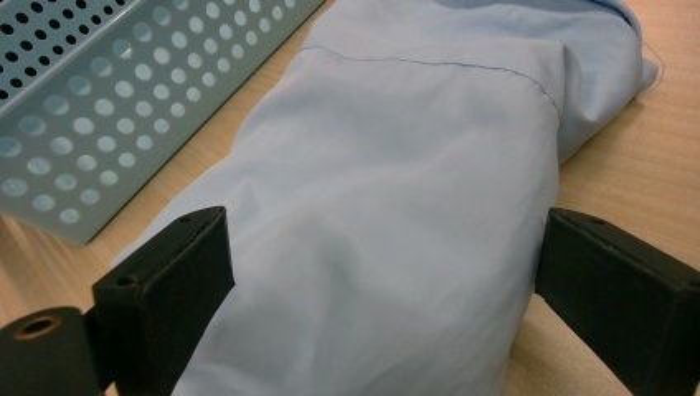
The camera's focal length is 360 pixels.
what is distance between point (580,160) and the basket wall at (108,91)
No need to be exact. 24 centimetres
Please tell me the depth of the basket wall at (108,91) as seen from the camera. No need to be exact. 20 centimetres
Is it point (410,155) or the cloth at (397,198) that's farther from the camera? point (410,155)
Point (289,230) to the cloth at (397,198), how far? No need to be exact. 3 centimetres
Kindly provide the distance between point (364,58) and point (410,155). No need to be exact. 6 centimetres
